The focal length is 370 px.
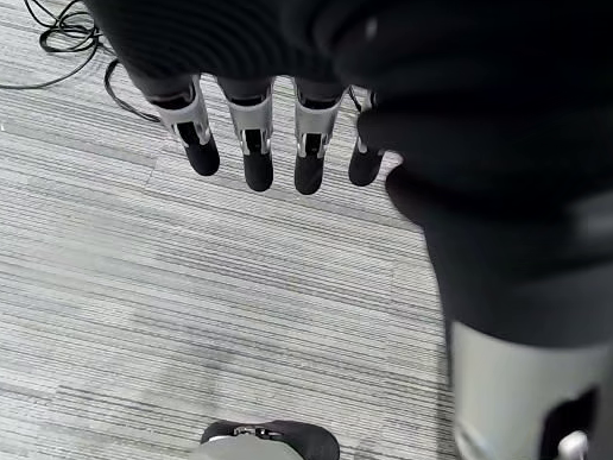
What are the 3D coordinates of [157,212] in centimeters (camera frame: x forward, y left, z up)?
(59.6, 24.2, 2.8)

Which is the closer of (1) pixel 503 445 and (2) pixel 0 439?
(1) pixel 503 445

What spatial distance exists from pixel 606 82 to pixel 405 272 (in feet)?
1.96

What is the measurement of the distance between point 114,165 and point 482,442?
67.6 centimetres

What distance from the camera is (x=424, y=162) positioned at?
0.204 ft

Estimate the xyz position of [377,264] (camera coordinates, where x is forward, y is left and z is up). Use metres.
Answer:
(0.618, -0.117, -0.058)

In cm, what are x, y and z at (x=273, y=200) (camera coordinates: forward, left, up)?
(63.9, 5.6, 5.0)

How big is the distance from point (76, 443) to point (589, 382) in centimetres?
55.6

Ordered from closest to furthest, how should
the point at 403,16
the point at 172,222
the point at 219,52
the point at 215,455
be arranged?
1. the point at 403,16
2. the point at 219,52
3. the point at 215,455
4. the point at 172,222

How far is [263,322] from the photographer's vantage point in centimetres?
54.4

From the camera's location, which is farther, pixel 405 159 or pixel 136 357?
pixel 136 357

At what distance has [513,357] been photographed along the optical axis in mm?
69

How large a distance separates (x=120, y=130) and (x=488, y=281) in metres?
0.73

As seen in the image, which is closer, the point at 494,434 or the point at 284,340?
the point at 494,434

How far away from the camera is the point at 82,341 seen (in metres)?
0.49

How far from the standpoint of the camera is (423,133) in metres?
0.06

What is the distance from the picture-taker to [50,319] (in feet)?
1.65

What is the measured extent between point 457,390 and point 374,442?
493mm

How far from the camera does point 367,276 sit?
606 millimetres

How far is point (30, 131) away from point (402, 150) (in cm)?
77.4

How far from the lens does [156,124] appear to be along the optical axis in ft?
2.24

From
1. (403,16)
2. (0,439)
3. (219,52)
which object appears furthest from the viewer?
(0,439)

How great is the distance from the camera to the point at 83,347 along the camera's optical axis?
491mm
